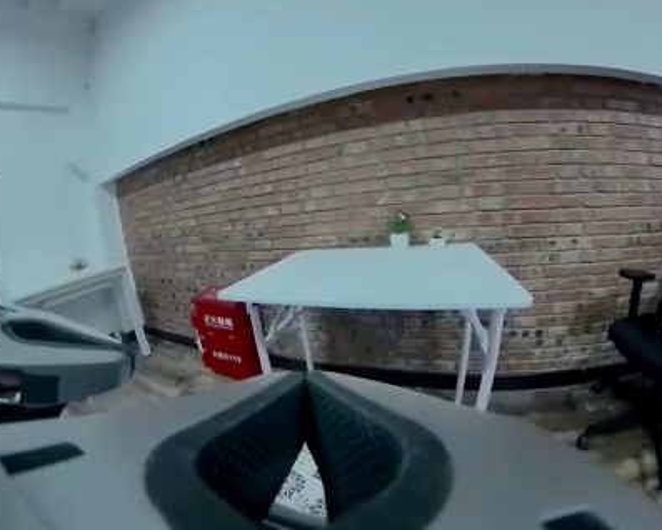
> How far does the camera sit from the point at column 152, row 87? In cm, please.
112 cm.
> How far does the camera sit from the desk @ column 381, row 277? In cm, please.
73 cm.
> How far does the camera sit from the point at column 230, row 339? In cm, please.
131 cm.
> How far does the camera sit from the point at column 150, row 300? In cm, please.
182 cm.
> How far does the camera sit from the point at column 94, row 135? In cm, please.
142 cm.
> How far does the camera sit from the point at column 317, row 349? In cm, please.
139 cm.
> What depth does the camera see the point at column 359, row 169 at? In cm, please.
107 cm.
> how far is the point at column 230, row 339 from the desk @ column 381, row 277 in real life
In cm, please.
99 cm.
